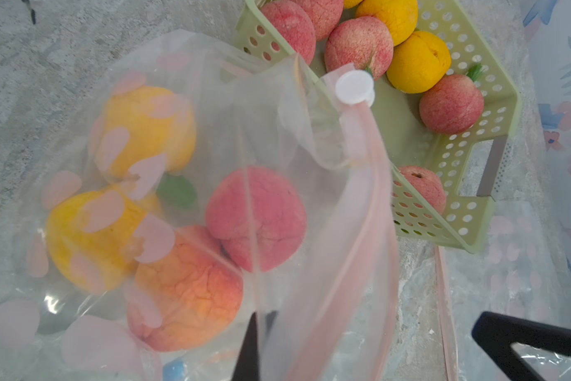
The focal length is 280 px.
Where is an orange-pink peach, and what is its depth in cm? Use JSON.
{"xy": [360, 43], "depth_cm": 26.1}
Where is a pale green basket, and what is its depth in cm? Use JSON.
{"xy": [415, 147], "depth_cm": 35.9}
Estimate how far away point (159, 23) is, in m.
0.241
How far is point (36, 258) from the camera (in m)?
0.184
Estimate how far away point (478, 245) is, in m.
0.260
